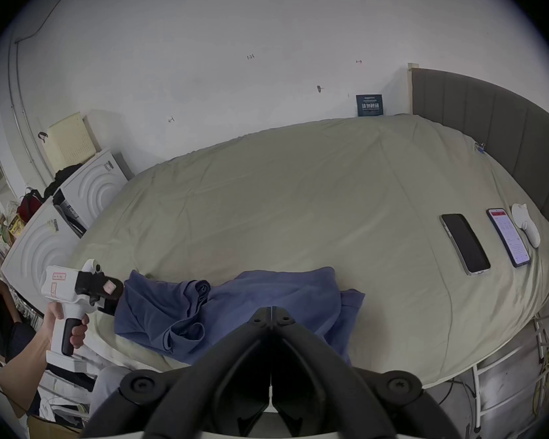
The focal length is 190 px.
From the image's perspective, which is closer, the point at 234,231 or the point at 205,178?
the point at 234,231

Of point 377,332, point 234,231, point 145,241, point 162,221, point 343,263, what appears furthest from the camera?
point 162,221

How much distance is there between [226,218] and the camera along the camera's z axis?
44.0cm

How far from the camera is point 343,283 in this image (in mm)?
261

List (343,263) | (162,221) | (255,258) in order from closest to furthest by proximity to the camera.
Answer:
(343,263)
(255,258)
(162,221)

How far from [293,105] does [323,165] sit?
0.722 meters

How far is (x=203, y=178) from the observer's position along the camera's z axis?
2.189 feet

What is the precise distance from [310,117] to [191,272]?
3.582 feet

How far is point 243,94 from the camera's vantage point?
3.173ft

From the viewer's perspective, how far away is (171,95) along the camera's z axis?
0.945m

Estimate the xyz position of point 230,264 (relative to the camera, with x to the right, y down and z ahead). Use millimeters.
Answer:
(-83, 84, 337)

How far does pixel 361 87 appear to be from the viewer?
878mm

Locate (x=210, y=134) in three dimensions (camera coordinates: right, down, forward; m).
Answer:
(-0.432, -0.581, 1.142)

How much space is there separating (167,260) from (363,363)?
42.8cm

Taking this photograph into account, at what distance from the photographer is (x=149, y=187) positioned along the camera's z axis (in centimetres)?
80.8

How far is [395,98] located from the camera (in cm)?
87.3

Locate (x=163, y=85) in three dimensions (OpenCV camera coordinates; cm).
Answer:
(-72.4, -90.4, 89.2)

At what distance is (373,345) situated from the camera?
18.3 centimetres

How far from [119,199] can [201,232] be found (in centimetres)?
89.7

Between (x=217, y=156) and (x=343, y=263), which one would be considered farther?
(x=217, y=156)

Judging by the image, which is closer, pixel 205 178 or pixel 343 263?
pixel 343 263

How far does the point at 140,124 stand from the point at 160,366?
153.4 cm

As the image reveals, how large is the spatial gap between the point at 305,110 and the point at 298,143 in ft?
1.599
